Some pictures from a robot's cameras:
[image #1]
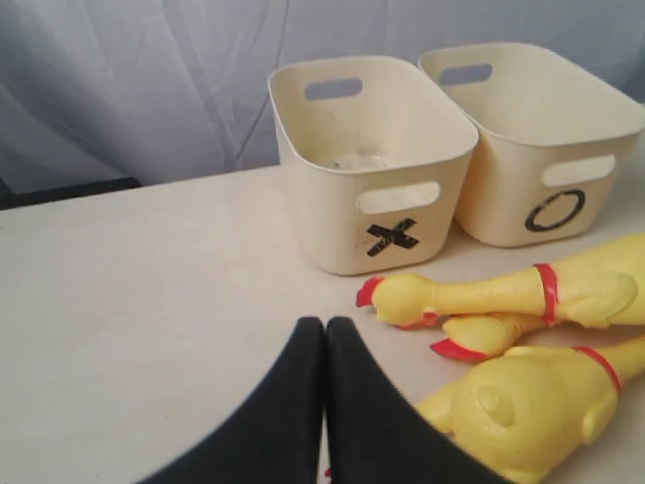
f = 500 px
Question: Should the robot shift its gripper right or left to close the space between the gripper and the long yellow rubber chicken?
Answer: right

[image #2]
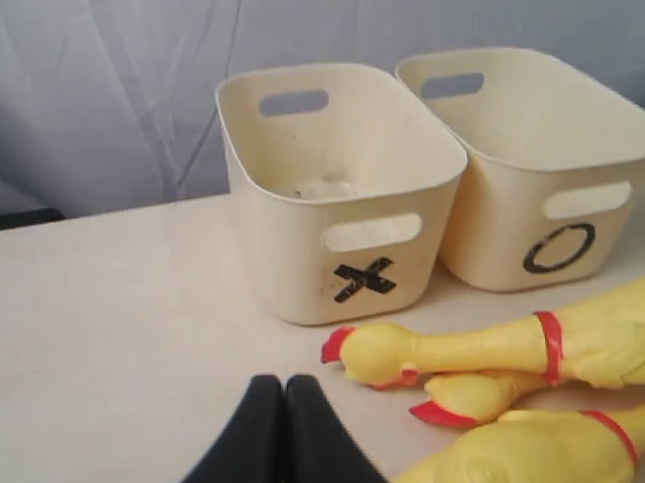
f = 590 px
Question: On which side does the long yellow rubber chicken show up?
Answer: right

